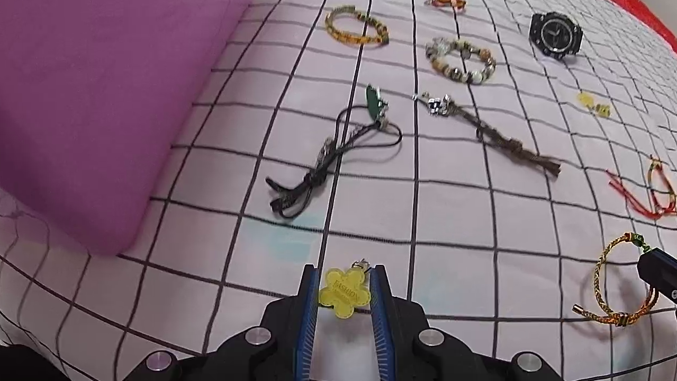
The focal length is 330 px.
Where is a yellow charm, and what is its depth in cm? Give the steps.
Pixel: (345, 292)
Edges: (341, 270), (346, 318)
Apparent size = sqrt((346 - 341)**2 + (318 - 270)**2) = 48 px
Actual size ~ 1.7 cm
Distance from the camera = focal length * actual size / apparent size = 330 * 1.7 / 48 = 11.7 cm
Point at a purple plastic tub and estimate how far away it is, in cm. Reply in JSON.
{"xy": [136, 7], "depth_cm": 10.9}
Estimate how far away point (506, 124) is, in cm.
21.9
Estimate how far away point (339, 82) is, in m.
0.23
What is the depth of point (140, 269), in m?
0.15
